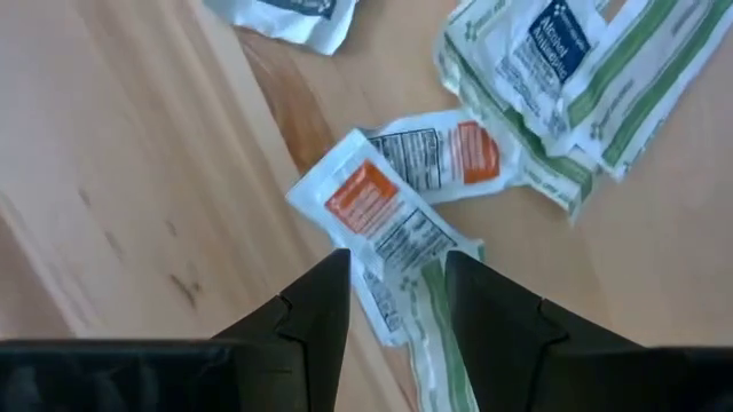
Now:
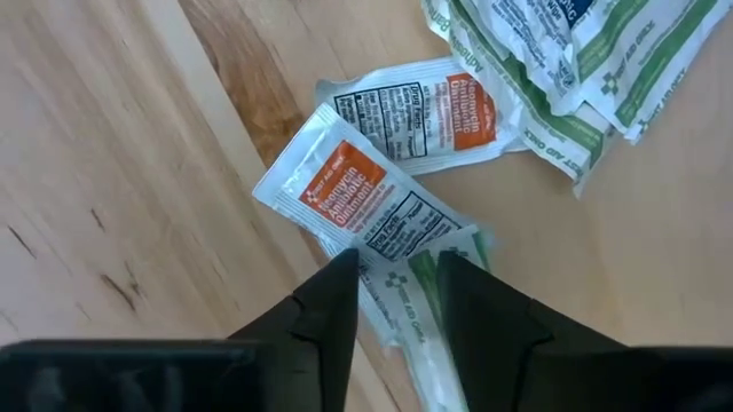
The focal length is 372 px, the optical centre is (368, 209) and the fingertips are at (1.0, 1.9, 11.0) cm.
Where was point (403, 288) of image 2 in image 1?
[413, 291]
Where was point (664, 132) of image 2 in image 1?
[648, 173]
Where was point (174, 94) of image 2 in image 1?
[239, 132]
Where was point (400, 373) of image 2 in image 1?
[405, 369]
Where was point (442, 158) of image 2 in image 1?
[454, 190]
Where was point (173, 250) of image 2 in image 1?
[228, 255]
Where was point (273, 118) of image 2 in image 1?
[315, 153]
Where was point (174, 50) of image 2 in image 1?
[242, 98]
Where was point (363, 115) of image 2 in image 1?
[388, 154]
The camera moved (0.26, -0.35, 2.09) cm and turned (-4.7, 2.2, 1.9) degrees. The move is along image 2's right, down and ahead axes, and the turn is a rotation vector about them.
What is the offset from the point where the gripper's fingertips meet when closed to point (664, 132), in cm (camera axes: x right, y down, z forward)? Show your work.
Same point in image 1: (648, 173)
Lens distortion: small
Corrected for the turn = (648, 173) rotated by (4.7, -2.2, -1.9) degrees = (628, 134)
Disparity in x = 628 - 664 = -36 px
Pixels from centre = 628 - 368 = 260 px
Depth = (focal length * move right - pixels from centre * move ahead) / disparity = (372 * 0.26 - 260 * 2.09) / (-36) = (96.72 - 543.4) / (-36) = -446.68 / (-36) = 12.4 cm
Right of the camera = (x - centre x) * depth / focal length = (664 - 368) * 12.4 / 372 = 9.9 cm
Down from the camera = (y - centre y) * depth / focal length = (132 - 209) * 12.4 / 372 = -2.6 cm
Offset = (right, down, depth) - fingertips = (9.9, -2.6, 12.4) - (1.0, 1.9, 11.0) = (8.9, -4.5, 1.4) cm
Between the fingers? no
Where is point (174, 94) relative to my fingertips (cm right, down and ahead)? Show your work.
Same point in image 1: (239, 132)
Lens distortion: small
Corrected for the turn = (239, 132) rotated by (4.7, -2.2, -1.9) degrees = (217, 103)
Disparity in x = 217 - 174 = 43 px
Pixels from centre = 217 - 368 = -151 px
Depth = (focal length * move right - pixels from centre * move ahead) / disparity = (372 * 0.26 - (-151) * 2.09) / 43 = (96.72 - (-315.59)) / 43 = 412.31 / 43 = 9.6 cm
Right of the camera = (x - centre x) * depth / focal length = (174 - 368) * 9.6 / 372 = -5.0 cm
Down from the camera = (y - centre y) * depth / focal length = (94 - 209) * 9.6 / 372 = -3.0 cm
Offset = (right, down, depth) - fingertips = (-5.0, -3.0, 9.6) - (1.0, 1.9, 11.0) = (-6.0, -4.9, -1.4) cm
Between the fingers? no
